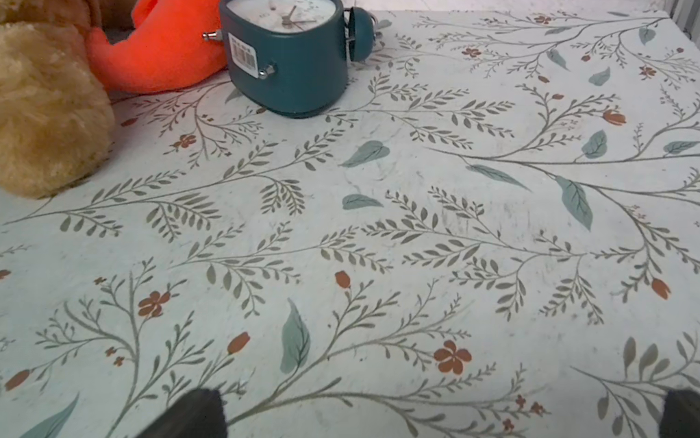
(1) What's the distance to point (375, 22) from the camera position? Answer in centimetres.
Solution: 40.5 cm.
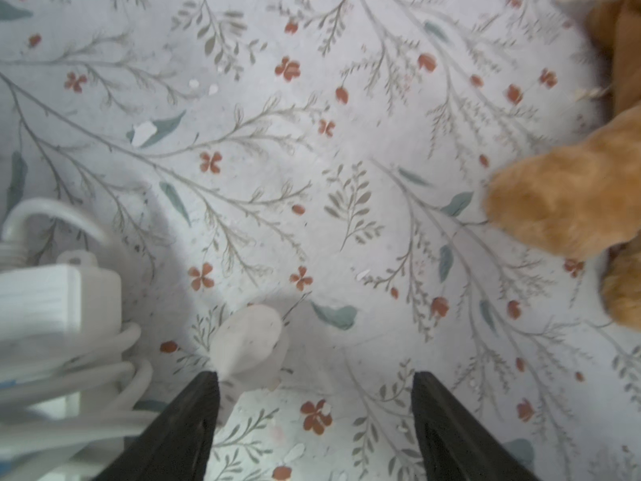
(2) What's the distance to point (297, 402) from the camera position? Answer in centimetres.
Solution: 14.8 cm.
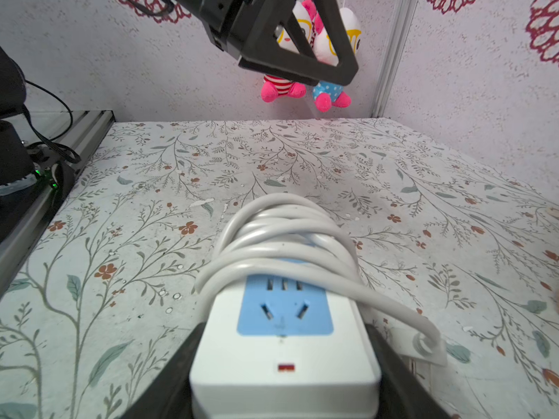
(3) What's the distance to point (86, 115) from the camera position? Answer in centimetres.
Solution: 51.7 cm.
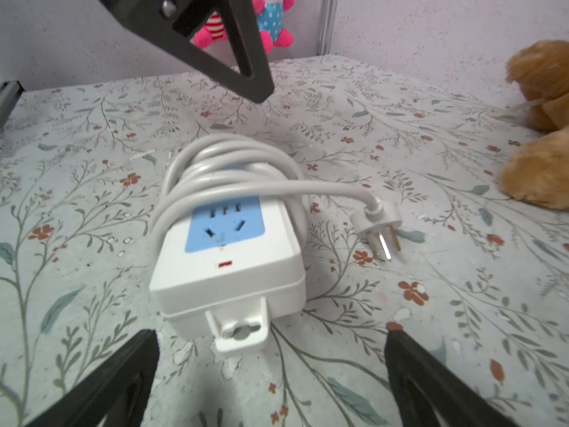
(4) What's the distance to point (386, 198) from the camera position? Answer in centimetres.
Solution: 22.8 cm.
